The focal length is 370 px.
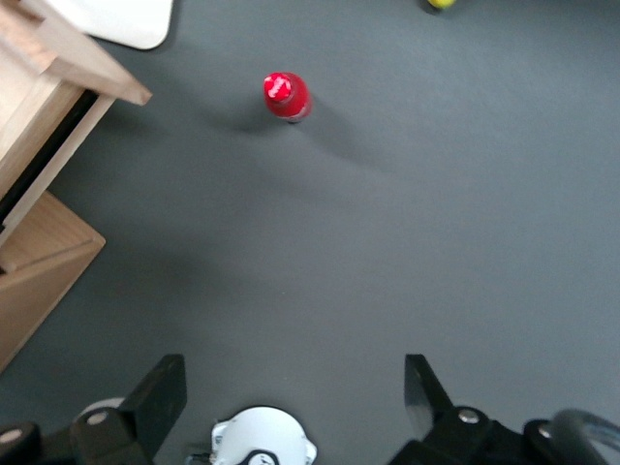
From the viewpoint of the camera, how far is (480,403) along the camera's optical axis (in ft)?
2.18

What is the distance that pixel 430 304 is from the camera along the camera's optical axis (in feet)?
2.03

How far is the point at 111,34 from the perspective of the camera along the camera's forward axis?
0.52 meters

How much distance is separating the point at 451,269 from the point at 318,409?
34.2 centimetres

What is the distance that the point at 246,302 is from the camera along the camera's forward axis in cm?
62.0

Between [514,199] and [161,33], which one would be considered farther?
[514,199]

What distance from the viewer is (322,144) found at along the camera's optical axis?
1.832 feet

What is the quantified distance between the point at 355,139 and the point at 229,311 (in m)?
0.34

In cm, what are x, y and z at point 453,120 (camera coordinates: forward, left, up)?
(54.9, -20.6, 16.6)

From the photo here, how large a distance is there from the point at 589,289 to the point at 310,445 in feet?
1.81

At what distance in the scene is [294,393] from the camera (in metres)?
0.66

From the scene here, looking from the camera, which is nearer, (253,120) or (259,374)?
(253,120)

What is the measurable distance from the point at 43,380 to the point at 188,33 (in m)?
0.64

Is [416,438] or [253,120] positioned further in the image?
[416,438]

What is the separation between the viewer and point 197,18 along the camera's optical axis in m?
0.52

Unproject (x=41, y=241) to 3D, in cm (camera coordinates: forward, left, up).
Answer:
(49.9, 36.9, -1.2)

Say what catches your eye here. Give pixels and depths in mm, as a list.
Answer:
- red bottle (286,95): 373 mm

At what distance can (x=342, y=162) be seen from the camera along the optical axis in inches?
22.22
